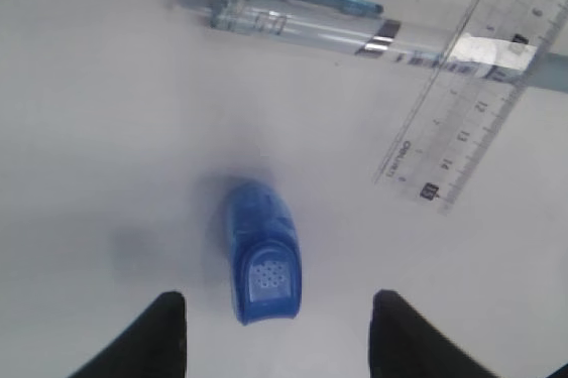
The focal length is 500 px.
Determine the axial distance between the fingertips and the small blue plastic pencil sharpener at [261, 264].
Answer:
14 millimetres along the approach axis.
